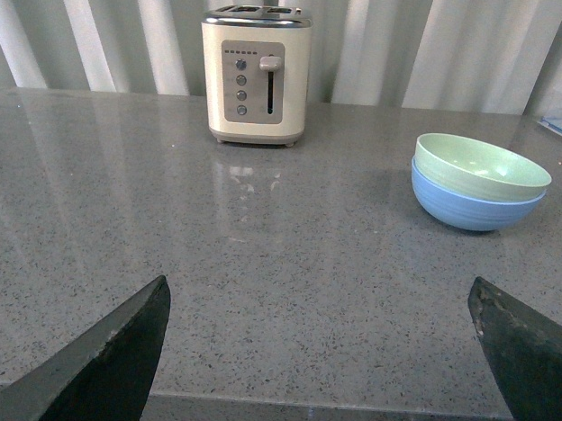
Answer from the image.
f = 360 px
Q: What's the distance to pixel (340, 106) from the camera position, in centimetres? Format: JSON
A: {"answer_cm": 79.6}
Q: In this image, which is closer: pixel (524, 106) or pixel (494, 174)? Format: JSON
A: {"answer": "pixel (494, 174)"}
Q: Depth check: which is nearer the camera, pixel (414, 96) or pixel (429, 396)? Format: JSON
A: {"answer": "pixel (429, 396)"}
Q: How far apart, point to point, are pixel (494, 174) and pixel (466, 274), in centimetres? Format: JSON
A: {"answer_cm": 15.2}
Q: So how far away from us is pixel (466, 274) in this picture, in centimetres? Format: JSON
A: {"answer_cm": 32.4}
